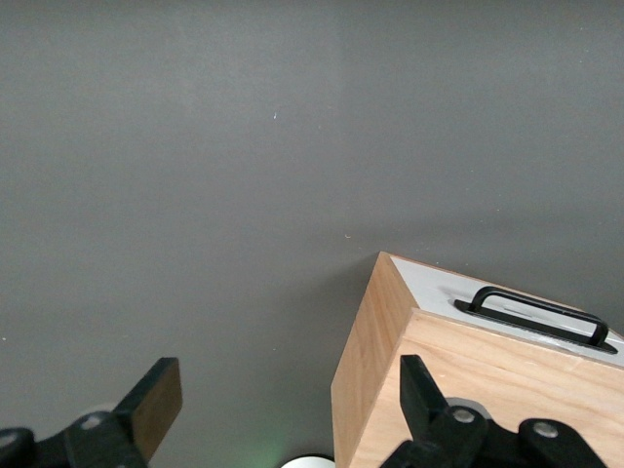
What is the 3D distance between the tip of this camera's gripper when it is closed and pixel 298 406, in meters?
0.551

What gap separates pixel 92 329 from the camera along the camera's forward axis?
62.4 cm

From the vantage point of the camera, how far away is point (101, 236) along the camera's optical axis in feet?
1.906

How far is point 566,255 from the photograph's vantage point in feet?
1.921

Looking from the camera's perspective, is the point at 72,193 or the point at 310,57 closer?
the point at 310,57

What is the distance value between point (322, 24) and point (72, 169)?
41.4 centimetres

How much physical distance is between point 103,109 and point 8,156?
0.537 ft

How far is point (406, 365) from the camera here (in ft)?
0.465

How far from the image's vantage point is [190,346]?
63.3cm

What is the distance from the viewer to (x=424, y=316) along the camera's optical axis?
0.381m

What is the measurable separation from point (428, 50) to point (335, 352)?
1.568 ft

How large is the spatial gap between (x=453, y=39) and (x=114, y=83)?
469mm

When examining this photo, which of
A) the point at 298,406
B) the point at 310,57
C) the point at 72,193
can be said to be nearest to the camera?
the point at 310,57

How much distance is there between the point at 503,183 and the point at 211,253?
454 mm

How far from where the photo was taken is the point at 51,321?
621 mm

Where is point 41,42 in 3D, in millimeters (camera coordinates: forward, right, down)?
(508, -371, -265)

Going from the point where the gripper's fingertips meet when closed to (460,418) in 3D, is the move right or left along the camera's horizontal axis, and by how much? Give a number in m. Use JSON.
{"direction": "right", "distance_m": 0.051}

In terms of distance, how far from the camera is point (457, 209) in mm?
567

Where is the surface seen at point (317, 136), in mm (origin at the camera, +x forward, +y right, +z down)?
(539, 3, -146)

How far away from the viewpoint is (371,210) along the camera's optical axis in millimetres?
568

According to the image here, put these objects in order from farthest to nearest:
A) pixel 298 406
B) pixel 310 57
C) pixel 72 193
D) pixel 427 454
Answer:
pixel 298 406 > pixel 72 193 > pixel 310 57 > pixel 427 454

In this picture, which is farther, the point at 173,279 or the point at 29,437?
the point at 173,279

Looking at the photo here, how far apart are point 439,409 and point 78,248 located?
62.5cm

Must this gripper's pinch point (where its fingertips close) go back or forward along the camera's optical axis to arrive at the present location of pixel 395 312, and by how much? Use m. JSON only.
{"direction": "forward", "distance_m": 0.268}

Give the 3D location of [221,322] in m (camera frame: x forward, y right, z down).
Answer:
(0.620, -0.153, 0.138)

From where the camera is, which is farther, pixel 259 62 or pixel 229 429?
pixel 229 429

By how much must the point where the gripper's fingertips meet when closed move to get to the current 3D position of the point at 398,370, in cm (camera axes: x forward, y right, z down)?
(23.4, 9.8, 7.7)
